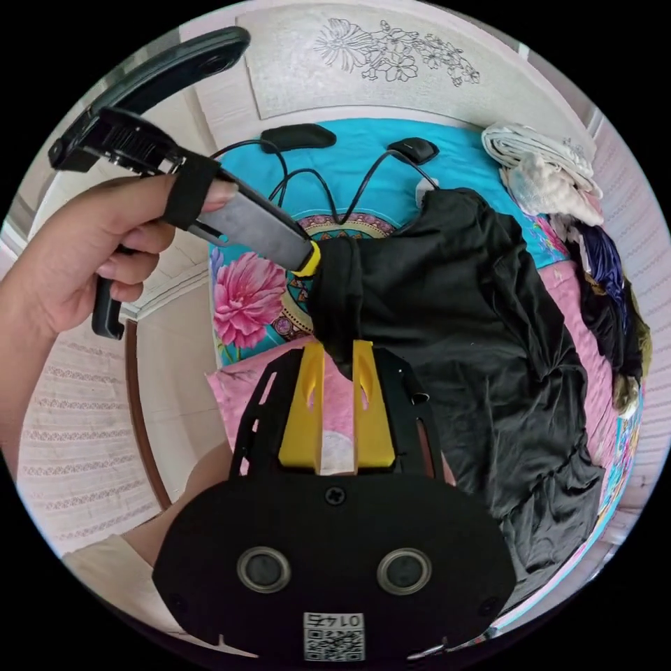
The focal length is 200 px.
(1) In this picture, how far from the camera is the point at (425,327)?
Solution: 17.1 cm.
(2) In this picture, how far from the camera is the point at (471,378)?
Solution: 17.4 cm.
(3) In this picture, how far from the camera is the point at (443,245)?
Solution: 22.1 cm.
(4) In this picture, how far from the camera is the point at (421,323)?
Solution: 17.4 cm.
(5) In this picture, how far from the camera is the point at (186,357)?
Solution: 86.0 cm.
